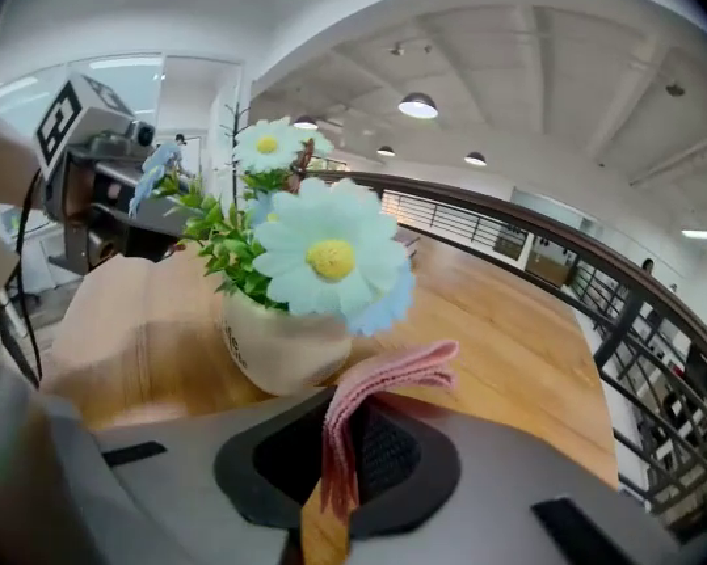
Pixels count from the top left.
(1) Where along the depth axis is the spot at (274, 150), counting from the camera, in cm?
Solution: roughly 10.2 cm
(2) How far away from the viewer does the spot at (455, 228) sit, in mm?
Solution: roughly 5246 mm
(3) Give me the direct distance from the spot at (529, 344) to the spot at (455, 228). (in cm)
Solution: roughly 587.6 cm
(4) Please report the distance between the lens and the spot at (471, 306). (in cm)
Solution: roughly 31.8 cm
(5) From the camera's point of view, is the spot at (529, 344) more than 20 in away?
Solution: no
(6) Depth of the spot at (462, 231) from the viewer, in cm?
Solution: roughly 514.7 cm
